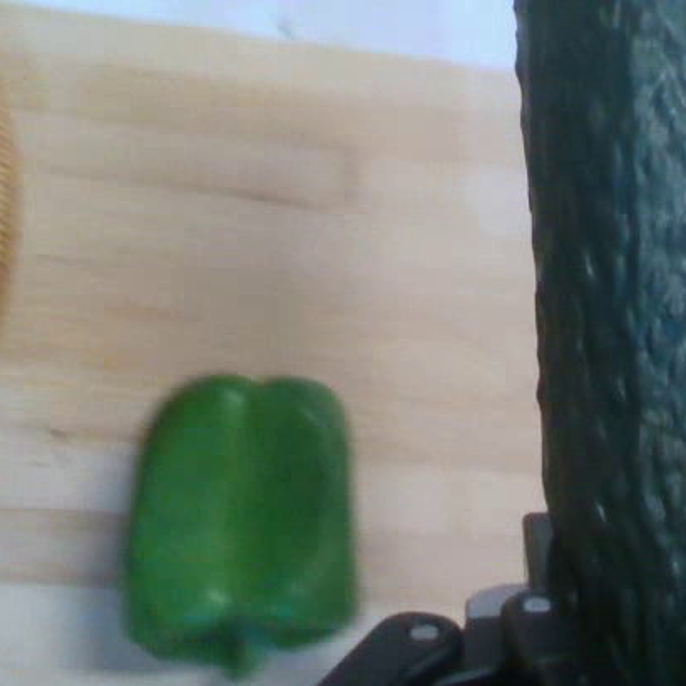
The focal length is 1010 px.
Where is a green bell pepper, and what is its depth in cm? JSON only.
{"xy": [245, 512], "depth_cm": 27.5}
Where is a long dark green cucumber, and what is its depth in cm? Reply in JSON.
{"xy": [631, 335], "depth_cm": 14.8}
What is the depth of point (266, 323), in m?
0.353
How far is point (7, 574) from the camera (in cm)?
31.6
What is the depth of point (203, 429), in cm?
28.3
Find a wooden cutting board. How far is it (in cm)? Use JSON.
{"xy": [417, 220], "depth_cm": 37.5}
